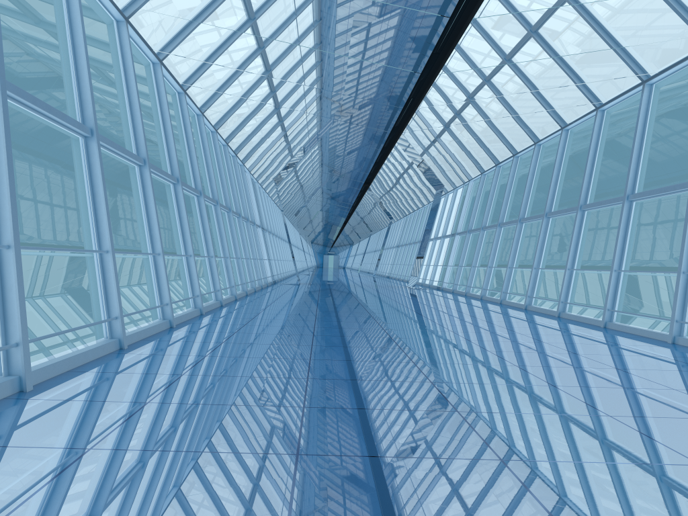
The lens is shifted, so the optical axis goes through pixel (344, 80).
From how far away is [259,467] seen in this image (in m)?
2.60

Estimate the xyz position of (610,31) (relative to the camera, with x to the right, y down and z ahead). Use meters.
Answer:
(3.59, -0.66, 7.66)

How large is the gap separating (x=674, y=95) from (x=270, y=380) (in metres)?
42.2

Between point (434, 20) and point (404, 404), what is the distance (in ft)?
13.0

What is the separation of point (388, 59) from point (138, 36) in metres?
4.43

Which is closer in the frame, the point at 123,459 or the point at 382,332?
the point at 123,459

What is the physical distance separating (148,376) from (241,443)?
1917 mm

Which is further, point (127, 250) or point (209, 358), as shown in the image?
point (127, 250)

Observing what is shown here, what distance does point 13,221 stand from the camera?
4.21 meters

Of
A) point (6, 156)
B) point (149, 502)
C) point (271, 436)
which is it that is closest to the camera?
point (149, 502)

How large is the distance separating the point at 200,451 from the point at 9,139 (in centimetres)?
286

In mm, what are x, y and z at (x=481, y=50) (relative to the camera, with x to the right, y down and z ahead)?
(1816, -397, 7520)

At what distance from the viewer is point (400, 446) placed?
117 inches

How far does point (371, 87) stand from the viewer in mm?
9402

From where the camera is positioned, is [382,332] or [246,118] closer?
[382,332]

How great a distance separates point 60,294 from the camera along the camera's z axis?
26.5m

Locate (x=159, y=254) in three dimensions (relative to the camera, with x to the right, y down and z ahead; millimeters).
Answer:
(-2585, 2433, 7973)

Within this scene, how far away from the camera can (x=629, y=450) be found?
3.04 m

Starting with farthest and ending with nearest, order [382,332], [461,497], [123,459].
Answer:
[382,332], [123,459], [461,497]

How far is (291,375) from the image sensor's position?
4740 mm

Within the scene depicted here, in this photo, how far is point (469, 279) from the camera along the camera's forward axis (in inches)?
765

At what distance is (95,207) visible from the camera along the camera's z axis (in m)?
6.20

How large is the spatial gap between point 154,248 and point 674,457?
6.68 meters
